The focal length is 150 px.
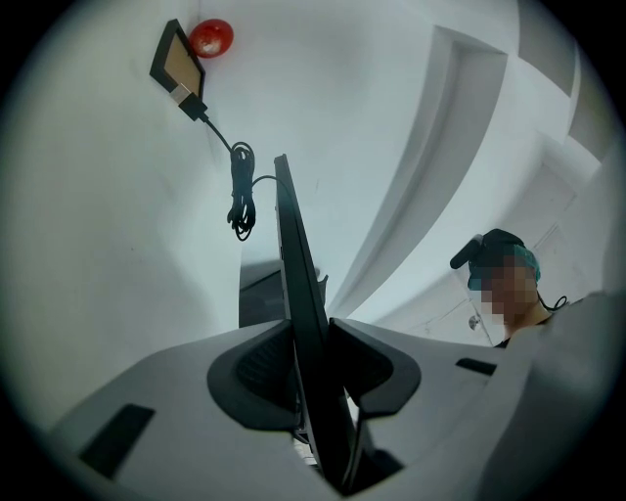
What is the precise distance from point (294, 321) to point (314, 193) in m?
0.414

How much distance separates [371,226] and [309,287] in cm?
56.3

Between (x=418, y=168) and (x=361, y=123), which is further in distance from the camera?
(x=418, y=168)

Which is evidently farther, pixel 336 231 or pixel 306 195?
pixel 336 231

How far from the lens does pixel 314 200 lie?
465 millimetres

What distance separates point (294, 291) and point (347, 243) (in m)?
0.572

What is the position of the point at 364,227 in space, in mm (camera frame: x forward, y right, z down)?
(598, 213, -91)

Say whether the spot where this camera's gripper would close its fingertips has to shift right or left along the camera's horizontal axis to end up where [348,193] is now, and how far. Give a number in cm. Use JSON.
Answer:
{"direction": "right", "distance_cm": 10.8}

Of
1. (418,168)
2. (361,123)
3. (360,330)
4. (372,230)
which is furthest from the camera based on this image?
(372,230)

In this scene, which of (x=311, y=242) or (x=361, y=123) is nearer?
(x=361, y=123)

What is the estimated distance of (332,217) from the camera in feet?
1.752

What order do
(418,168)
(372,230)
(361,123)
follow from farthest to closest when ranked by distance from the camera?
(372,230)
(418,168)
(361,123)

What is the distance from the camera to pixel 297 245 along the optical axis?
0.417 feet

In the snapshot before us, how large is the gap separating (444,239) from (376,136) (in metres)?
0.580

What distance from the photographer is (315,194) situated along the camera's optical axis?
1.474 ft

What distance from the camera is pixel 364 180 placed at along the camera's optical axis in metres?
0.436

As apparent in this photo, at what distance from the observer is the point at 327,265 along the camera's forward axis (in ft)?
2.471

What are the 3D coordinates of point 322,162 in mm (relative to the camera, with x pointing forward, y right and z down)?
(376, 24, -239)

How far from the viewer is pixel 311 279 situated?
113mm

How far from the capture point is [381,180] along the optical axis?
1.452 ft

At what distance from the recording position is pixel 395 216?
57.6cm

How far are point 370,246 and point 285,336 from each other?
0.679 m

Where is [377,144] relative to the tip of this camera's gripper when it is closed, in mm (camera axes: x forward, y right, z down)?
(238, 171, -350)

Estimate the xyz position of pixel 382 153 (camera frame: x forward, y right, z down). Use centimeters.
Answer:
(37.0, 20.6, -28.5)

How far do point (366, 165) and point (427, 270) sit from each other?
74.6 cm

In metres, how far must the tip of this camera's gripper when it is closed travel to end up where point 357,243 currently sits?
0.594

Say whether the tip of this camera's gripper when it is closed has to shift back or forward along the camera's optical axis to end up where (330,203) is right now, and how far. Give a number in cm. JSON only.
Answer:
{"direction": "forward", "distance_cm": 37.4}
